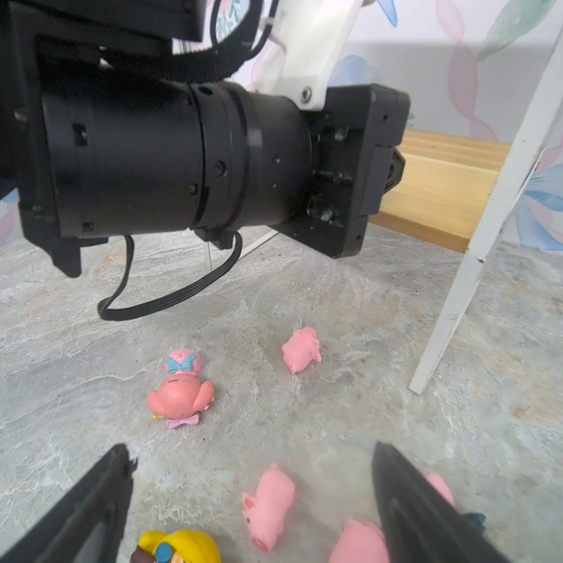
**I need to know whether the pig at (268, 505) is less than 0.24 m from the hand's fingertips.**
Yep.

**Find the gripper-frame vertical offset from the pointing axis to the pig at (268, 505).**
Down: 0.135 m.

